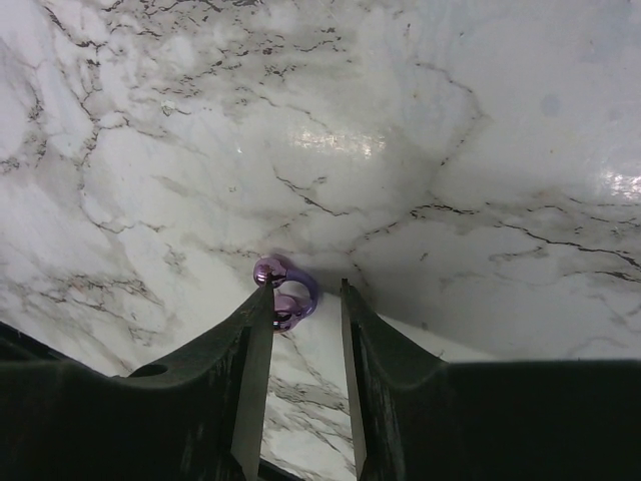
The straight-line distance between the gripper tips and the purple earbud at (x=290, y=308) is 1.5cm.
